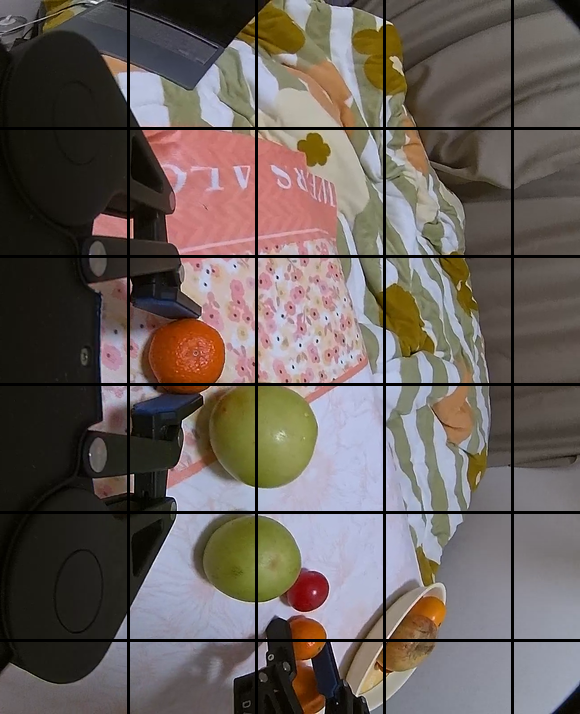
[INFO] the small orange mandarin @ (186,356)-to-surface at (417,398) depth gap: 49 cm
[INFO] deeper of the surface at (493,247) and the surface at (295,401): the surface at (493,247)
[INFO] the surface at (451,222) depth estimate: 89 cm
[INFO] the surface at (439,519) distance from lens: 73 cm
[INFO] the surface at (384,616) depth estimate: 26 cm
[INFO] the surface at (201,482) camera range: 17 cm
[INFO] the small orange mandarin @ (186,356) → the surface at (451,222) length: 106 cm
